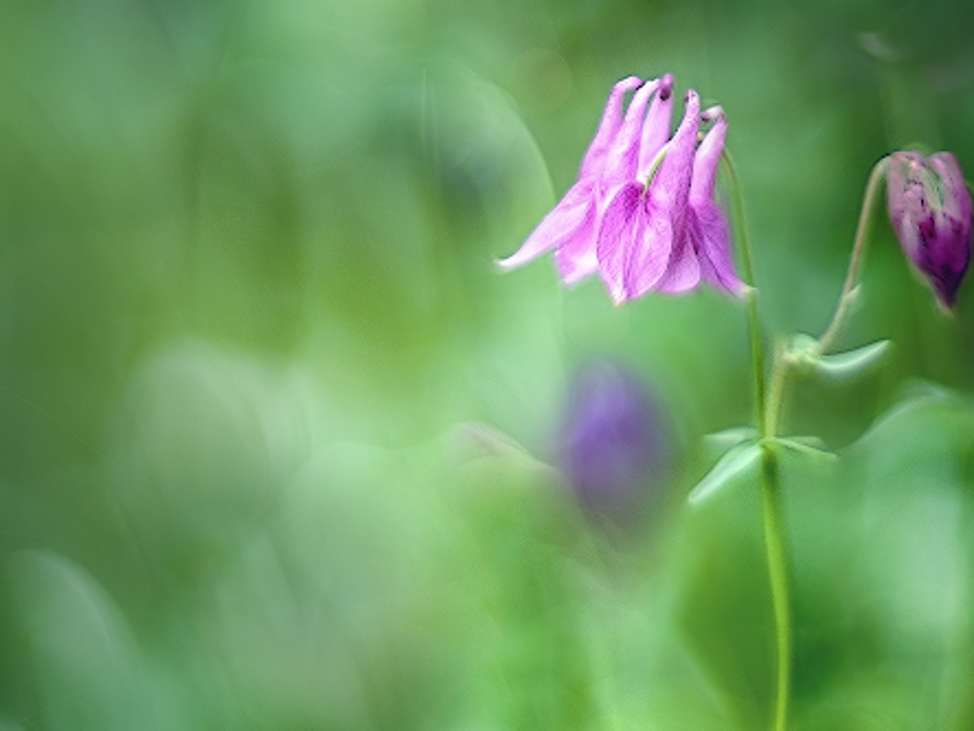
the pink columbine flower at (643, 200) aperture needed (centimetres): 3.7
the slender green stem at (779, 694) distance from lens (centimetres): 30.5
